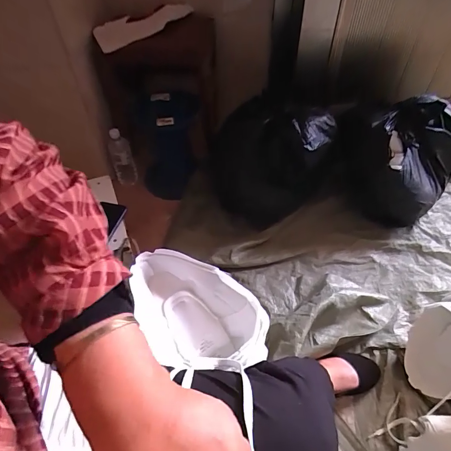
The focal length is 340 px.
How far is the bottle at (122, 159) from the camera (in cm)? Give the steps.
Endpoints: (113, 127), (130, 185)
Physical span ~ 19.5 cm
Span in pixels = sqrt((130 - 113)**2 + (185 - 127)**2) = 60 px
Depth = focal length * physical span / span in pixels = 340 * 19.5 / 60 = 110.5 cm
